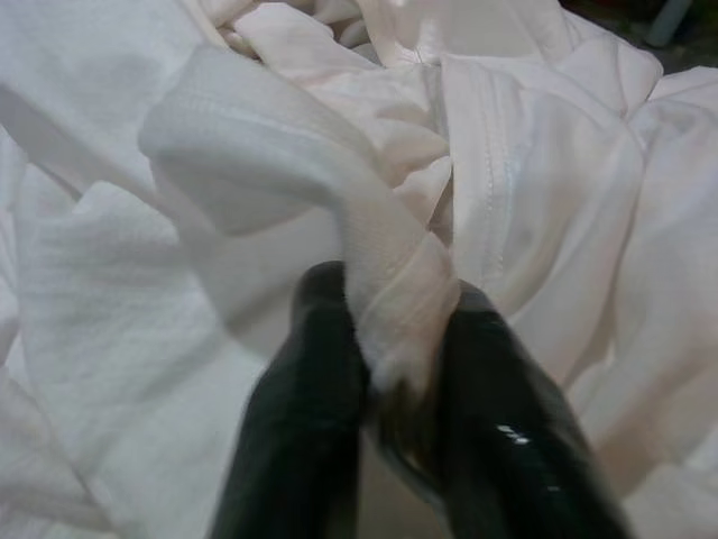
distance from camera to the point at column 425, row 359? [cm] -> 6.3
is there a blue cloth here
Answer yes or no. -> no
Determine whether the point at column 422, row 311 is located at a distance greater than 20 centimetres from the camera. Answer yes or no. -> no
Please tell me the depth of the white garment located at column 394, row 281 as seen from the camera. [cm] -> 6.3
